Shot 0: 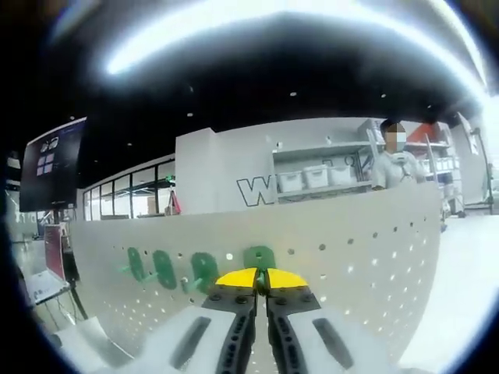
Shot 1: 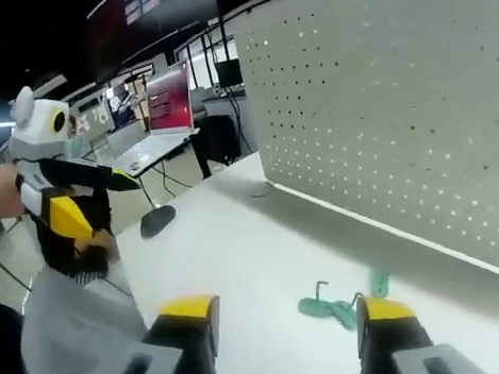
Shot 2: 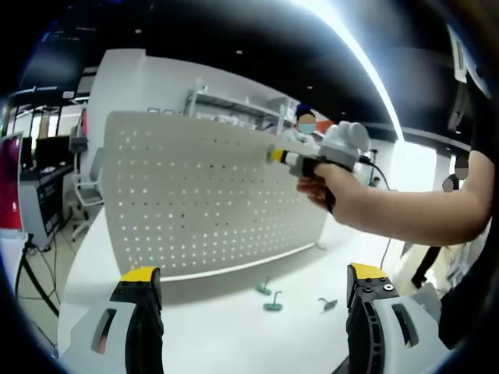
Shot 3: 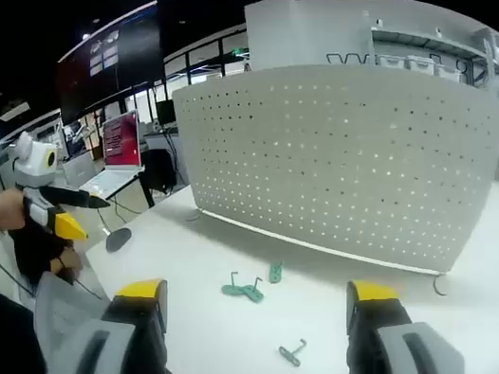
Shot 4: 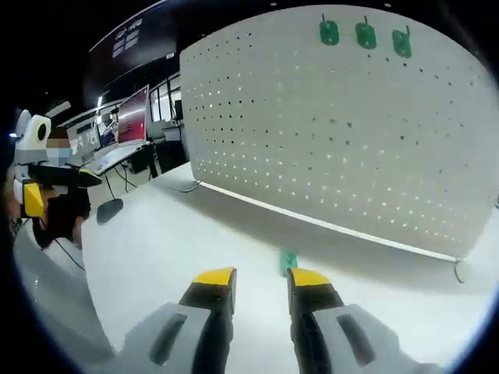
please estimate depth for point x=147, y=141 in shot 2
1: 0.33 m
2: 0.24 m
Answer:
2
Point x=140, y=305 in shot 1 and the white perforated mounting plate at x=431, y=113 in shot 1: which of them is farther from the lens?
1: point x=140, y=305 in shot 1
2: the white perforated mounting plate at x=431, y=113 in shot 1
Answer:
1
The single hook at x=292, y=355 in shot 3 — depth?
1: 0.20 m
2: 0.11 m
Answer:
1
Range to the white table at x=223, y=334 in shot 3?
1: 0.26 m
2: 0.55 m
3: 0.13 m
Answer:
1
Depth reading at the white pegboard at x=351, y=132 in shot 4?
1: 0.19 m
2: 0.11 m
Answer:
1
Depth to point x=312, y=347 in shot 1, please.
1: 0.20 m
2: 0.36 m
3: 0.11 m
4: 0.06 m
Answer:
1
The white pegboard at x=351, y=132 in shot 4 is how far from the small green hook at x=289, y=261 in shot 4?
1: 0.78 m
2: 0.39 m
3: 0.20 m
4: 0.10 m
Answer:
3
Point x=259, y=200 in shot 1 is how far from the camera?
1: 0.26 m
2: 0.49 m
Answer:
2
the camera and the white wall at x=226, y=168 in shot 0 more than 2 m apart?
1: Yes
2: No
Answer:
1
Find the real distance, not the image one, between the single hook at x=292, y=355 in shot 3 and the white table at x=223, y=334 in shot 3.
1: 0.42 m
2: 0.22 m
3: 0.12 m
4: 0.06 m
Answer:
3
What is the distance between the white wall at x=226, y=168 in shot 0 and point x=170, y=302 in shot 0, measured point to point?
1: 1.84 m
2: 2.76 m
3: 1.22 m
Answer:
2
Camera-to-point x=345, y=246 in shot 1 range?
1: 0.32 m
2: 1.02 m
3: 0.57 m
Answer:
1
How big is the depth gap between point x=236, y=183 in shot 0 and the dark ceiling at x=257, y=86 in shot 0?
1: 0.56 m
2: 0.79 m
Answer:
2
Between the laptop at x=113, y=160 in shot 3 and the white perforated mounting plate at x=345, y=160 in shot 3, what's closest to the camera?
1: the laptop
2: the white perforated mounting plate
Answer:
2
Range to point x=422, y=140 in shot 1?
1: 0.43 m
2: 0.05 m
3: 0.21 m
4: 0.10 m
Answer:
3
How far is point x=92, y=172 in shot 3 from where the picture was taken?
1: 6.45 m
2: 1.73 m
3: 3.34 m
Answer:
3
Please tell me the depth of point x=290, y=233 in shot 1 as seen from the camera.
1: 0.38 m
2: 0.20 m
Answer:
1
